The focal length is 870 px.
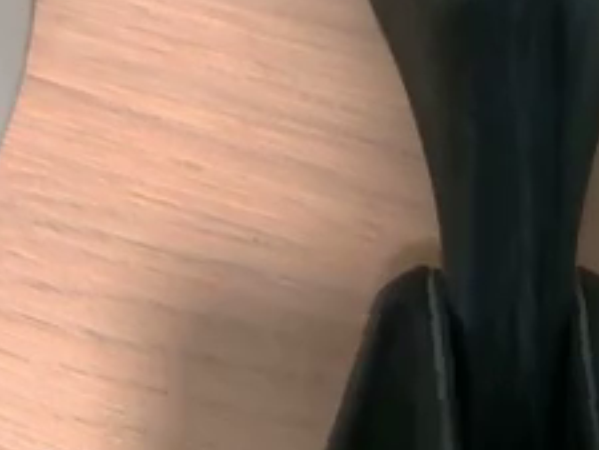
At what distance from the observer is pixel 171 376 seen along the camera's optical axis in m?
0.14

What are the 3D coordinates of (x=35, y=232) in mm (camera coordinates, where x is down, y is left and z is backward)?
(2, 42, -150)

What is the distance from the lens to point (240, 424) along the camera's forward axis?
133 mm

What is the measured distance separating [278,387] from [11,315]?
44mm

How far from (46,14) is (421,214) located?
0.248 feet

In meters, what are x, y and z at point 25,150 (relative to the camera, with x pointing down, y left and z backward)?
(-0.012, 0.045, -0.156)

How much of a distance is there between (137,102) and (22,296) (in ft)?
0.12

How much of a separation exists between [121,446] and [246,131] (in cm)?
5.5

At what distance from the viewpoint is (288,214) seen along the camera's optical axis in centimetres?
14.5

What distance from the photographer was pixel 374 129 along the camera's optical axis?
14.8cm

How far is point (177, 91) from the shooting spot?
0.16m

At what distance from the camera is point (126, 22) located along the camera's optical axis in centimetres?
16.2

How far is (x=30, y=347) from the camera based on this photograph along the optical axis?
14.3 centimetres

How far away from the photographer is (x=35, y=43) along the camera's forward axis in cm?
16.3

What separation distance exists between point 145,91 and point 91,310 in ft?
0.13

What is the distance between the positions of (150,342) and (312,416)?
2.8 centimetres

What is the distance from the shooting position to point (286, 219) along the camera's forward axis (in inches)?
5.69

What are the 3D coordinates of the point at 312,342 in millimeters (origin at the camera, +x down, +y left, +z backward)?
(18, -2, -136)
